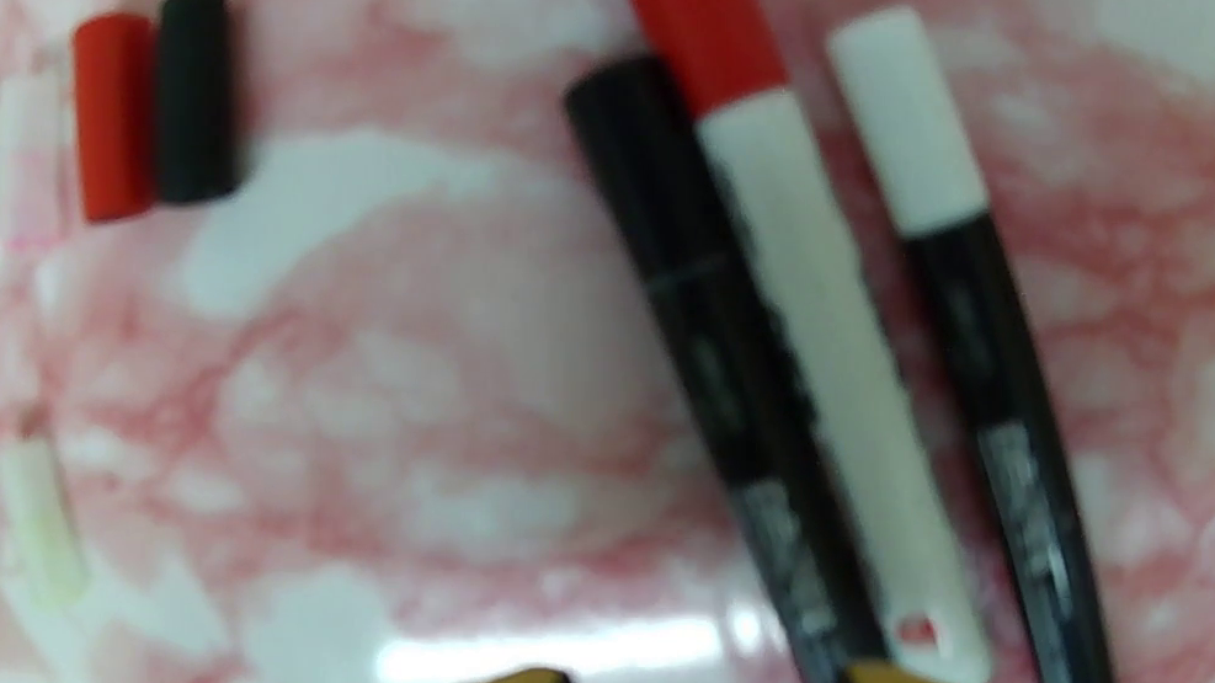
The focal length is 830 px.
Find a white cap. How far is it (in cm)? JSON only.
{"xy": [884, 59], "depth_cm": 11.1}
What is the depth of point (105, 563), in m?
0.135
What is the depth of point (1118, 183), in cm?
12.5
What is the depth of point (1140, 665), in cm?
13.4
